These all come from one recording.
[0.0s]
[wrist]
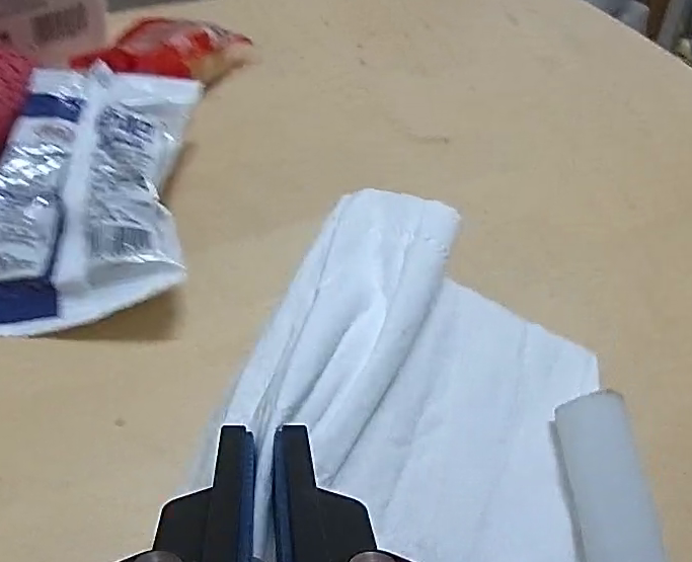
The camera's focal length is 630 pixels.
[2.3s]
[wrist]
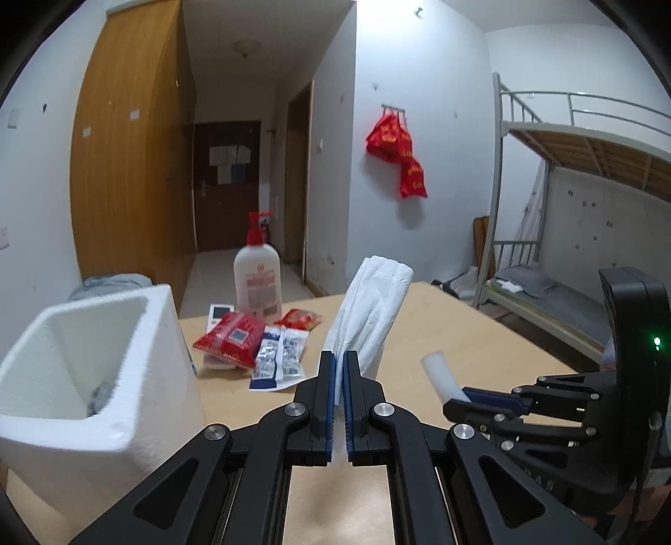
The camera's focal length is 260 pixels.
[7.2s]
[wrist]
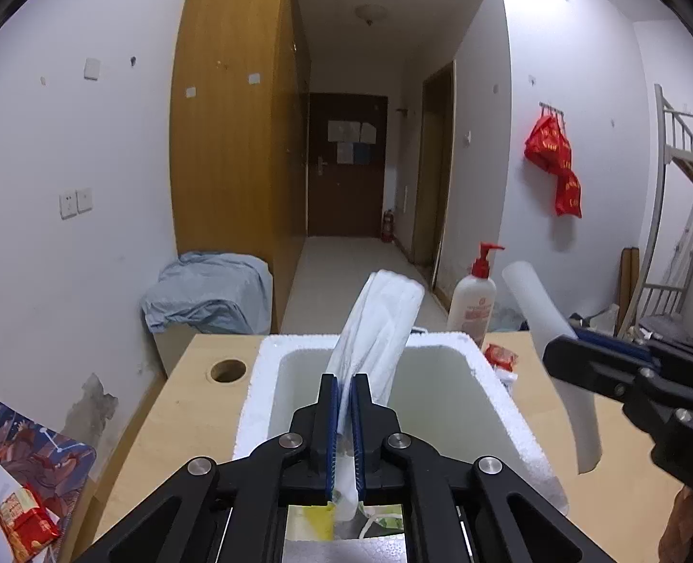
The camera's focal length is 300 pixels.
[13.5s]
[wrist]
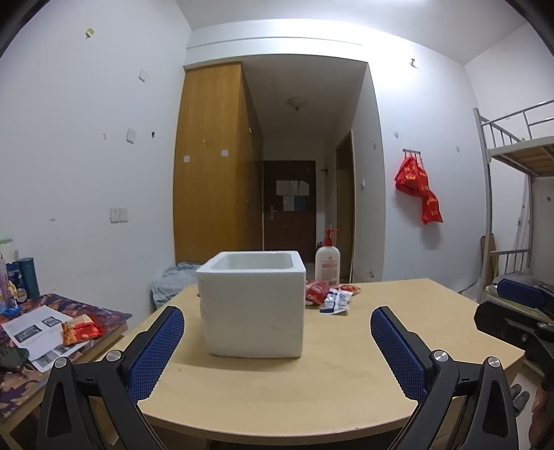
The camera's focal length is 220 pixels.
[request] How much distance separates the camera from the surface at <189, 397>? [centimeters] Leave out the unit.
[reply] 22.4
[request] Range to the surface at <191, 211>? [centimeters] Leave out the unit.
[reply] 187.5
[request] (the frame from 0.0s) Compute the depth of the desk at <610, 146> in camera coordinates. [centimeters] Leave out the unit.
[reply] 29.8
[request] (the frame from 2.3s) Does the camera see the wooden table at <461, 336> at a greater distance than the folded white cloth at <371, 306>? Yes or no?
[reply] Yes
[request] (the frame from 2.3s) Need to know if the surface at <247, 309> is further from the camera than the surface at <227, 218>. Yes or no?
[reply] No
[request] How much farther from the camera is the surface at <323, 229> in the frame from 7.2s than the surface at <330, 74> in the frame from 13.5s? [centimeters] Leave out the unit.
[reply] 209.7
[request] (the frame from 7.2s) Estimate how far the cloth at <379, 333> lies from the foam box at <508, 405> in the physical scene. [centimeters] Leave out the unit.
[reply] 10.6
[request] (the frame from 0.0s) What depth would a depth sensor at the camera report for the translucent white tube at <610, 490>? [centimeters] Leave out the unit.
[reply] 14.4
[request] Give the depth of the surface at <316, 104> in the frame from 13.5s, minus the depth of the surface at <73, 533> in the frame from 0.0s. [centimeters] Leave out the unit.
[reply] 272.6
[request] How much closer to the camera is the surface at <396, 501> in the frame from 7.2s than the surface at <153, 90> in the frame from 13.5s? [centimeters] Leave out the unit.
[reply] 126.8
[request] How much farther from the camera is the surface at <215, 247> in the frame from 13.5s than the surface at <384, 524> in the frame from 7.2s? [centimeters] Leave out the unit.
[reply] 173.0
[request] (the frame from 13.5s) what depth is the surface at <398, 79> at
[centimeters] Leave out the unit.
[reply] 166.4
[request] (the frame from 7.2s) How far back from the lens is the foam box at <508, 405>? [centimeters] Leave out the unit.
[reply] 16.3
